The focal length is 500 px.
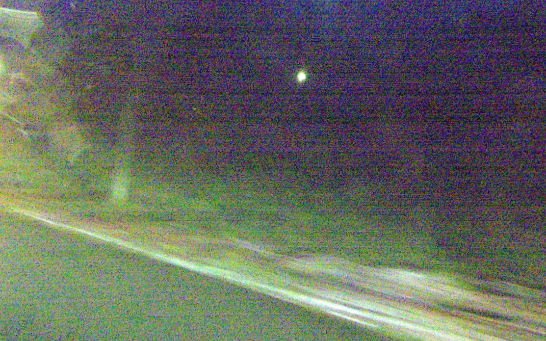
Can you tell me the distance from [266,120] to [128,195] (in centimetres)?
428

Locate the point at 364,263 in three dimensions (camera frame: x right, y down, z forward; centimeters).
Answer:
(156, 151, 841)

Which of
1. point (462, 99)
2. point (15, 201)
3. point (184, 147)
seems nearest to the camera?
point (15, 201)

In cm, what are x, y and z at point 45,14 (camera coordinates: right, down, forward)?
(-824, -552, 1975)

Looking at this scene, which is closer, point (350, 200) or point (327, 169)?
point (350, 200)

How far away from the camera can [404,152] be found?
12.2 m

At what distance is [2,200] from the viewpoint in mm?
10175

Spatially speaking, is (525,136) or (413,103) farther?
(413,103)

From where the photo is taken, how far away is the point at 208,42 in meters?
19.1

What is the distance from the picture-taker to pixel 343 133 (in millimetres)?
13799

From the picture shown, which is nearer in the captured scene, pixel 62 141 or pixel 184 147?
pixel 184 147

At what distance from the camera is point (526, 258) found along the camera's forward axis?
823cm

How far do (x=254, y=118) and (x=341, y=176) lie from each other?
4.08 m

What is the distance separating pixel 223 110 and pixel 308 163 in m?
4.01

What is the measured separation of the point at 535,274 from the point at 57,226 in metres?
7.54

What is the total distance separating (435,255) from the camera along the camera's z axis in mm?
8754

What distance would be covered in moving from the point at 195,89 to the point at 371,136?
6393 mm

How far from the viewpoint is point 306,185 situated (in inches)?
479

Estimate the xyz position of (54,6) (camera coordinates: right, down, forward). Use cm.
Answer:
(-774, -567, 1932)

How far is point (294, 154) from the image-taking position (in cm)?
1327

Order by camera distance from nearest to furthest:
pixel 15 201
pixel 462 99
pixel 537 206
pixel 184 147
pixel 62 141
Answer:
pixel 537 206
pixel 15 201
pixel 462 99
pixel 184 147
pixel 62 141

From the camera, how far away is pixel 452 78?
1605 cm

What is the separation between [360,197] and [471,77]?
5.56 metres
